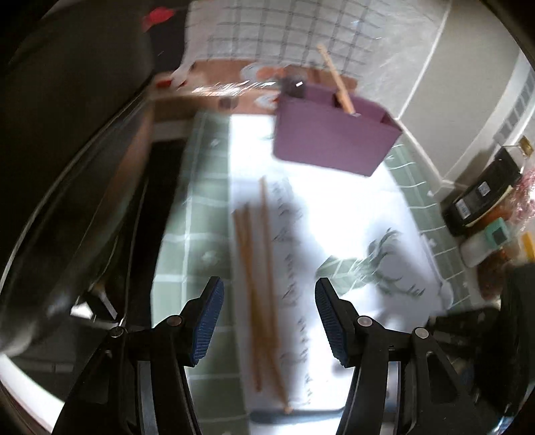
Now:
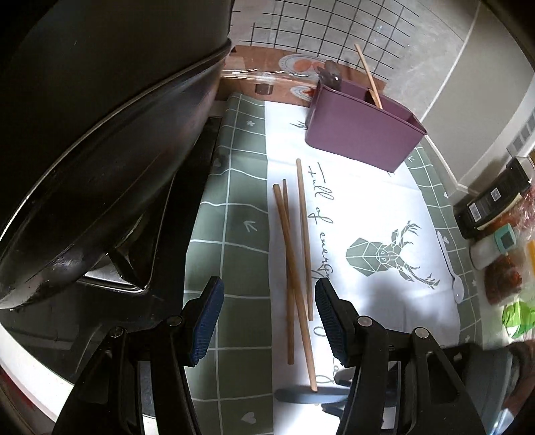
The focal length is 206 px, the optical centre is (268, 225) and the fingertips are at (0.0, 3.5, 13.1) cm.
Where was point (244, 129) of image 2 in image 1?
[208, 150]
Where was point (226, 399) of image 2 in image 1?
[203, 420]
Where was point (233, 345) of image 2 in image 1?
[202, 372]
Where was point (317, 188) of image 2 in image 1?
[284, 206]
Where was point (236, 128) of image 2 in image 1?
[199, 149]
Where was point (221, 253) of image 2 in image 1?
[182, 290]
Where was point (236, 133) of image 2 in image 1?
[199, 154]
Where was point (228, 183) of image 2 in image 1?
[191, 212]
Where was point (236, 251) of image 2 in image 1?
[198, 285]
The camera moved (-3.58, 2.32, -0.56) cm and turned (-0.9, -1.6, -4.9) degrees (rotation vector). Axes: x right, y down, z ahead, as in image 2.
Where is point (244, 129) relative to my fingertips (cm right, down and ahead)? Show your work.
Same point in image 1: (208, 150)
Lens distortion: too large to triangulate
Depth ≈ 29.0 cm
Right of the camera ≈ -3.6 cm
Down from the camera ≈ -14.7 cm
Offset = (right, down, depth) - fingertips = (-3.6, -14.7, 29.0) - (0.0, 3.5, 13.1) = (-3.6, -18.2, 15.9) cm
Would the fingertips close on that exact spot? no
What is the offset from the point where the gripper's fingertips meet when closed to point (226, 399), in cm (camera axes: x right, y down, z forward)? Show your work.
Same point in image 1: (203, 420)
Lens distortion: too large to triangulate
Depth ≈ 12.5 cm
Right of the camera ≈ -3.5 cm
Down from the camera ≈ 14.6 cm
Offset = (right, down, depth) - fingertips = (-3.5, 14.6, 12.5) - (0.0, 3.5, 13.1) = (-3.5, 11.1, -0.6) cm
Would the fingertips close on that exact spot? no
